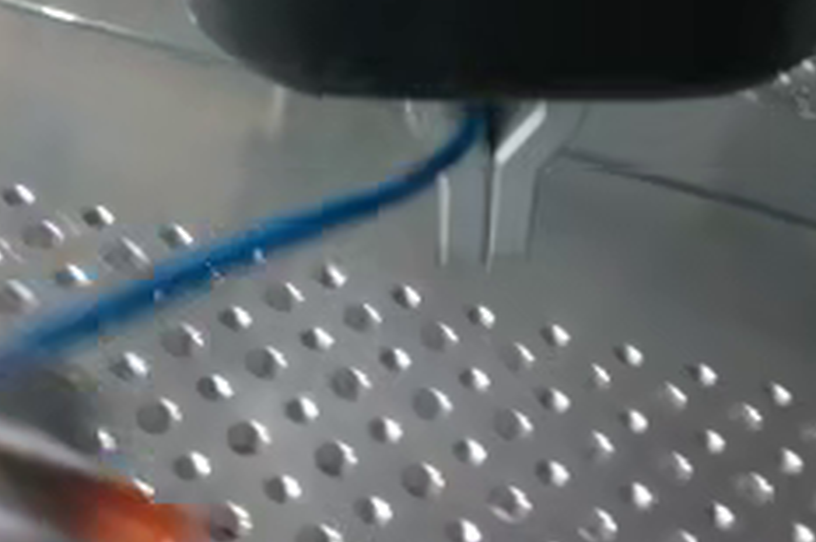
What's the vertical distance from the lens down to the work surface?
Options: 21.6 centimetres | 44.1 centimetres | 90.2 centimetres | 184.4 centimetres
21.6 centimetres
